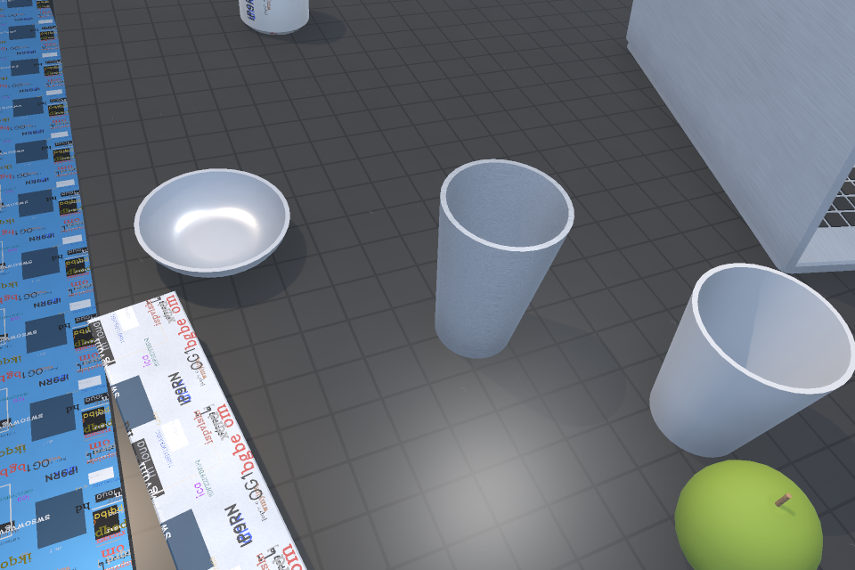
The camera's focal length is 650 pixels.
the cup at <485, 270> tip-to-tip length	121mm
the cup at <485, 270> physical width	63mm
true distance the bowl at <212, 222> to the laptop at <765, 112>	417mm
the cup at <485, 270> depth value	341mm
